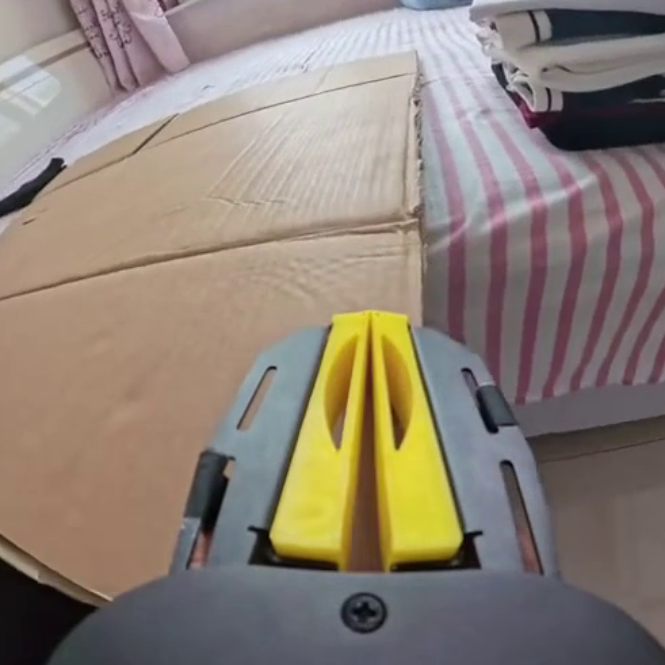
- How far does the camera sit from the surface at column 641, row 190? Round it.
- 27 cm.
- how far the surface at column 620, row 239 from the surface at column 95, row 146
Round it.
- 159 cm.
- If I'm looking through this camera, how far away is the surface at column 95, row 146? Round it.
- 118 cm.
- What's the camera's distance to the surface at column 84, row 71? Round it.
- 170 cm.
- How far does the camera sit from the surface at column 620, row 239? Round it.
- 27 cm.
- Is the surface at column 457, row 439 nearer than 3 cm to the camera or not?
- No.
